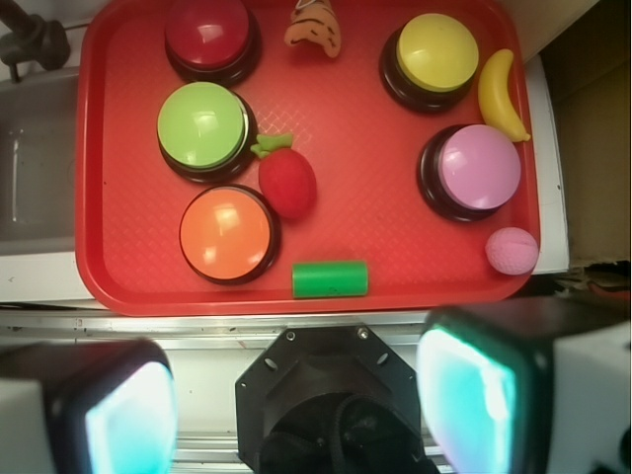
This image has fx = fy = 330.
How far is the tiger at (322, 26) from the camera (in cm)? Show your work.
True size ≈ 4.3 cm
Opposite edges: (291, 17), (340, 32)
Size in the image = √((340 - 291)² + (32 - 17)²) = 51 px
Distance = focal length × true size / size in the image = 330 × 4.3 / 51 = 27.8 cm
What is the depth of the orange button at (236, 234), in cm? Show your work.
True size ≈ 8.3 cm
Opposite edges: (180, 238), (280, 232)
Size in the image = √((280 - 180)² + (238 - 232)²) = 100 px
Distance = focal length × true size / size in the image = 330 × 8.3 / 100 = 27.4 cm
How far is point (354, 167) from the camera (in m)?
0.30
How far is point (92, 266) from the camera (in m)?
0.28
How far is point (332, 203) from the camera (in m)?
0.29
